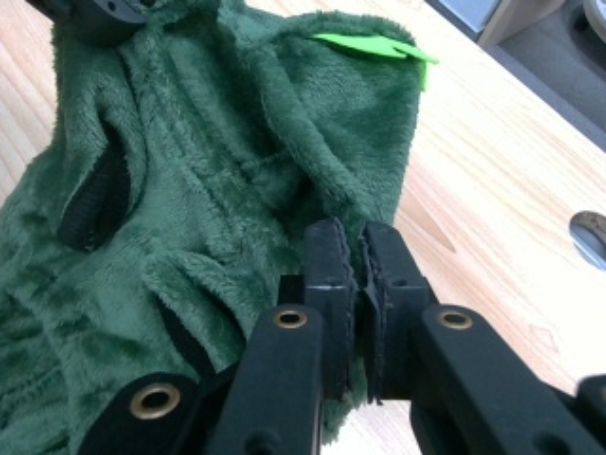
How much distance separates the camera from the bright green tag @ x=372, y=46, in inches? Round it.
Roughly 5in

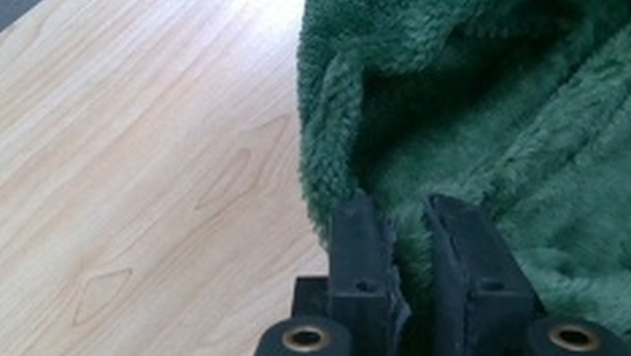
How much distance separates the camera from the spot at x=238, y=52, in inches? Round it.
Roughly 12in

